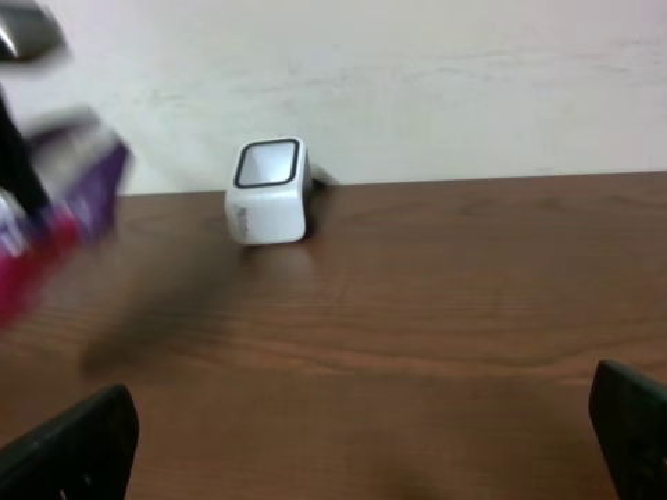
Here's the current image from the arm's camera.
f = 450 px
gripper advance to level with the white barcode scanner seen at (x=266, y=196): 39 centimetres
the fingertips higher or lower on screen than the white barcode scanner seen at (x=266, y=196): lower
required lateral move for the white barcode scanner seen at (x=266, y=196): left
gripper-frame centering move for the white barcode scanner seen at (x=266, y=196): 9 centimetres left / 8 centimetres down
